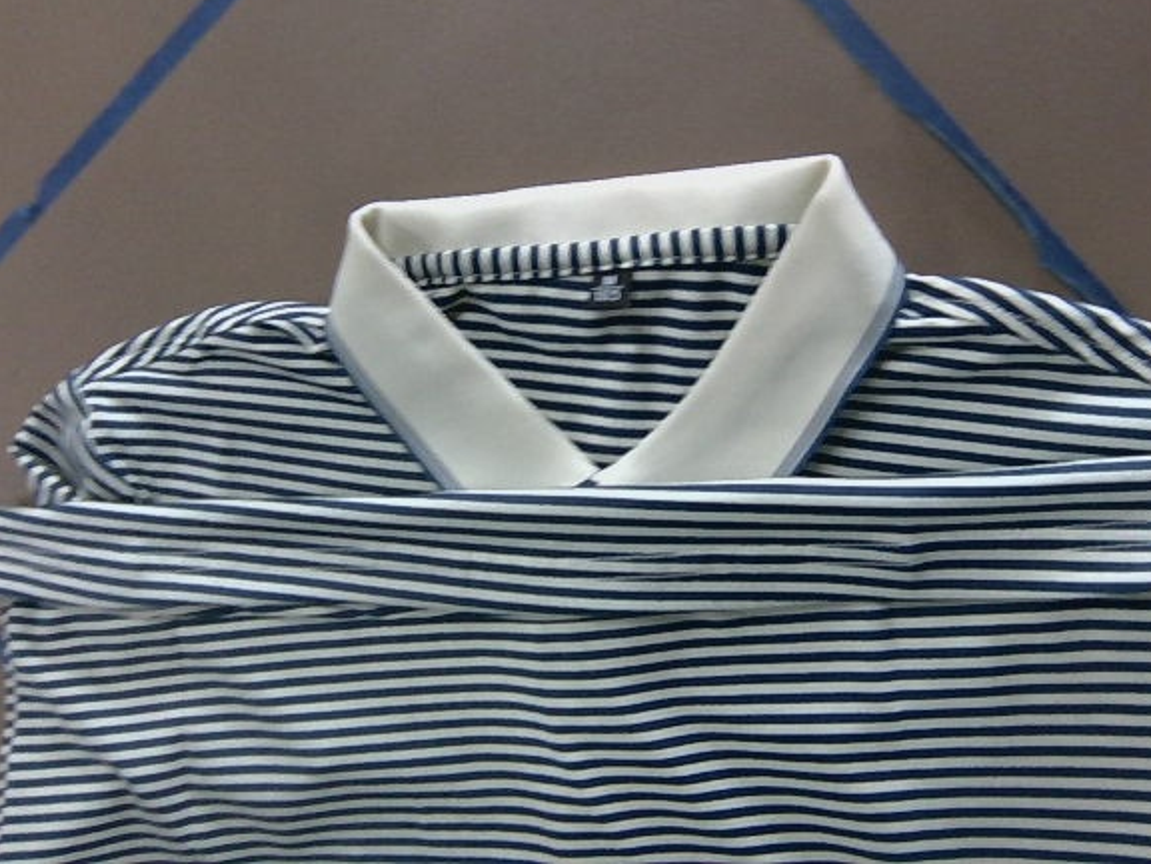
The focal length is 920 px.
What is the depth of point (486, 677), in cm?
31.4
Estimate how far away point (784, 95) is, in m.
0.29
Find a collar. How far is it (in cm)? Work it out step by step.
Location: (816, 323)
Opposite edges: (347, 364), (895, 305)
Span in pixels = √((895 − 347)² + (364 − 305)²) = 551 px
Physical span ≈ 18.2 cm
Distance from the camera = focal length × physical span / span in pixels = 920 × 18.2 / 551 = 30.4 cm
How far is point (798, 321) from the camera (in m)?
0.29
